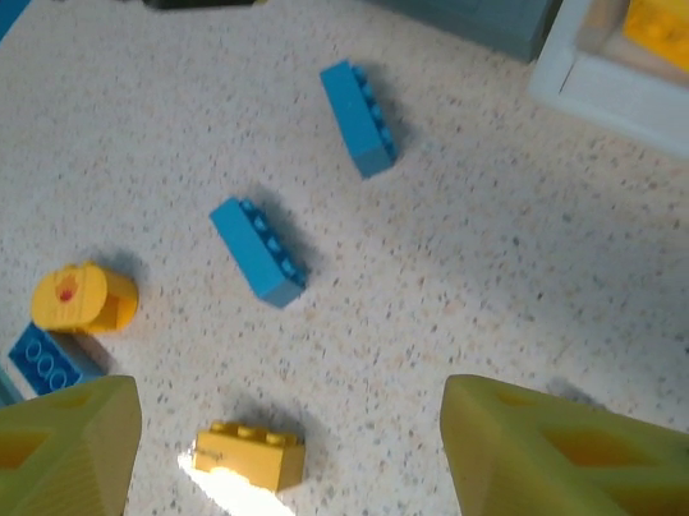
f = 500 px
Given the yellow lego and the dark blue brick, the closer one to the gripper is the yellow lego.
